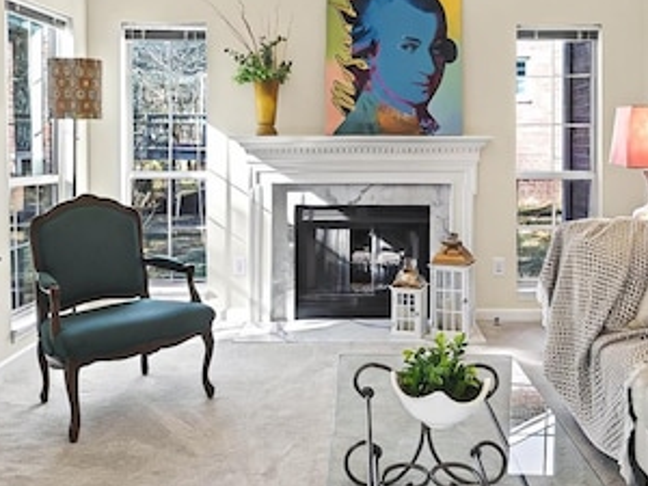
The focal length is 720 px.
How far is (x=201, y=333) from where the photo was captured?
3.76 metres

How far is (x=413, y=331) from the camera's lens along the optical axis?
4.70 meters

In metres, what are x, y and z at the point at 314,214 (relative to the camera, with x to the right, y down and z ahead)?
(-0.05, -0.21, 4.96)

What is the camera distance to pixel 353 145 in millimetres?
4686

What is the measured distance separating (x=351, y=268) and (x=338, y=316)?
13.1 inches

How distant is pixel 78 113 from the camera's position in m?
4.23

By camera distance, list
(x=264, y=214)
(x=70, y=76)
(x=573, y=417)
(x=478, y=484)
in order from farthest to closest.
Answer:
(x=264, y=214) → (x=70, y=76) → (x=573, y=417) → (x=478, y=484)

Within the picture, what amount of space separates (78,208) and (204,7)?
69.2 inches

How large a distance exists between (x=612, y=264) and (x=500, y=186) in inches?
75.3

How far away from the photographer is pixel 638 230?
3.08 metres

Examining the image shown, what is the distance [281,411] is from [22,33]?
2.66 meters

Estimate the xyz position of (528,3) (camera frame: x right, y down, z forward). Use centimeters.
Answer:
(139, -163, 462)

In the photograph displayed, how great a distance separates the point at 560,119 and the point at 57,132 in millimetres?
3357

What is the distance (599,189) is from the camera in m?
4.83

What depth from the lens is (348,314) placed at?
16.6 feet

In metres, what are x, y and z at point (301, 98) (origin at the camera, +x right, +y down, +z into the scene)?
(-0.15, -0.99, 4.87)

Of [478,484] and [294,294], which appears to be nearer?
[478,484]

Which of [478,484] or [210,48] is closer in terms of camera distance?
[478,484]

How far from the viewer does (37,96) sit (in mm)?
4569

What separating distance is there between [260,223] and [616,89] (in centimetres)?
260

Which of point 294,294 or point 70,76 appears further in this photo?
point 294,294

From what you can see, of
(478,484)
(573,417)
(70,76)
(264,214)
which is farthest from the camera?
(264,214)

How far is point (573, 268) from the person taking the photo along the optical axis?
3109mm
